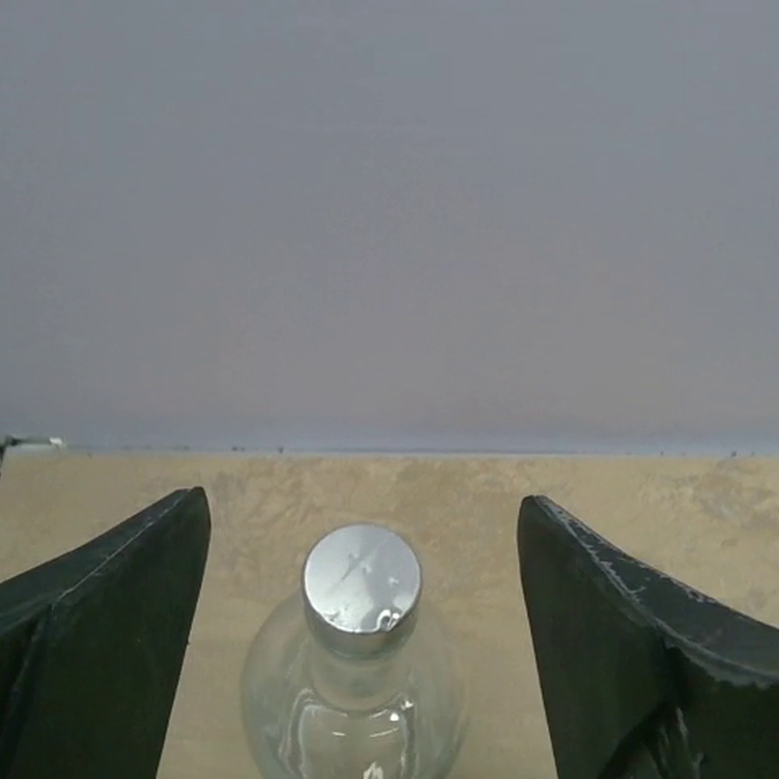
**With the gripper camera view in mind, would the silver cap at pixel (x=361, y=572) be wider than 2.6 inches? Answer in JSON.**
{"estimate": false}

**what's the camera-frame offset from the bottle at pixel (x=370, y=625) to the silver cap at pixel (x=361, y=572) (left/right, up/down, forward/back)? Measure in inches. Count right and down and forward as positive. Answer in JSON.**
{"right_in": -0.1, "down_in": -0.4, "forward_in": 0.4}

